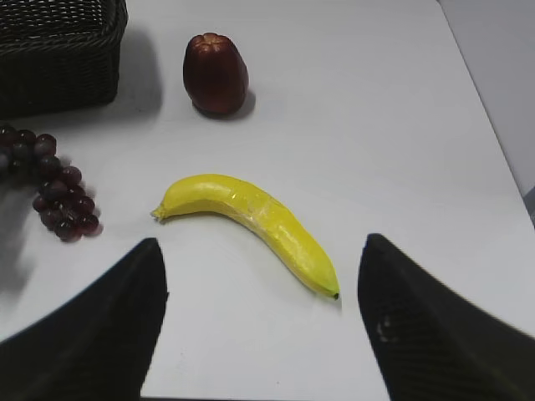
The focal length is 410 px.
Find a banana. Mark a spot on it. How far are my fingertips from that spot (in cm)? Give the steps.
Where the fingertips would meet: pixel (265, 271), depth ≈ 12.1 cm
Banana: pixel (252, 219), depth ≈ 36.4 cm
Forward = object depth − fingertip depth = 36.4 − 12.1 = 24.3 cm
Right of the fingertips ≈ -1.4 cm
Down from the fingertips ≈ 0.5 cm
Total distance = √(forward² + right² + down²) = √(24.3² + (-1.4)² + 0.5²) = 24.3 cm
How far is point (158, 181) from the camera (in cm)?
43.3
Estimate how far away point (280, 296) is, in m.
0.352
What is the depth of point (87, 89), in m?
0.471
